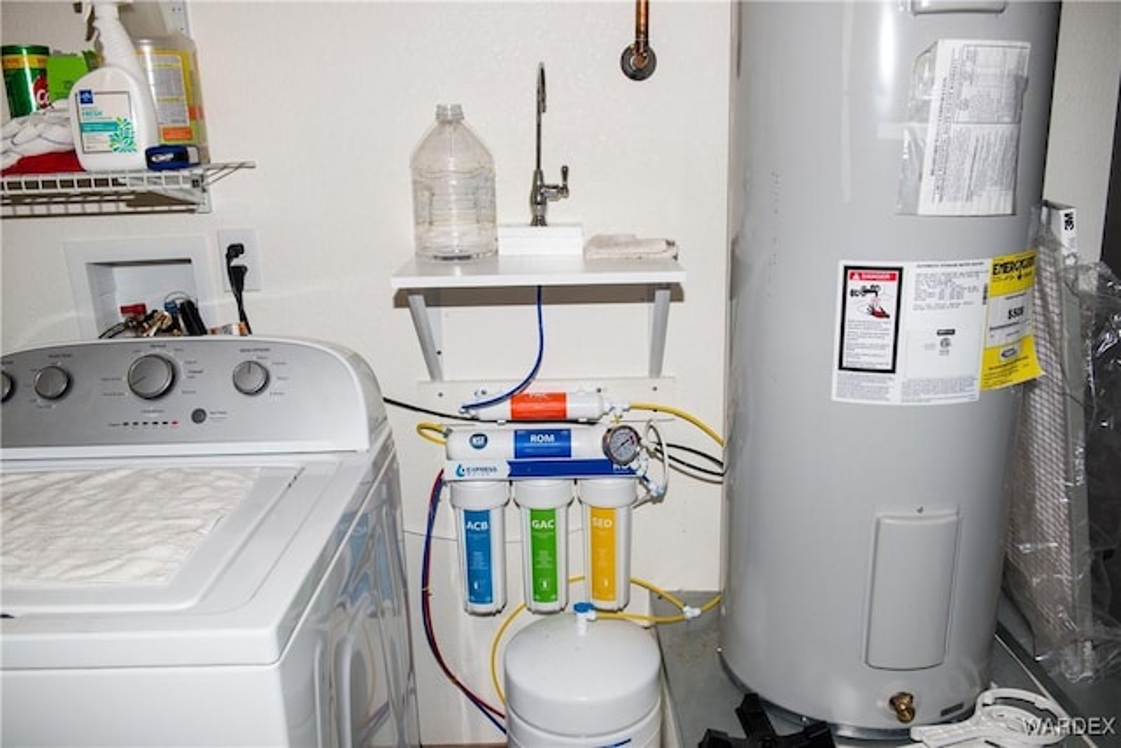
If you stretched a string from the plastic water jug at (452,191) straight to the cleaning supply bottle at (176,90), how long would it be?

Approximately 0.54 metres.

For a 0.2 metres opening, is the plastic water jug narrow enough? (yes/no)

Yes.

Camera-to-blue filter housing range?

Approximately 2.32 metres.

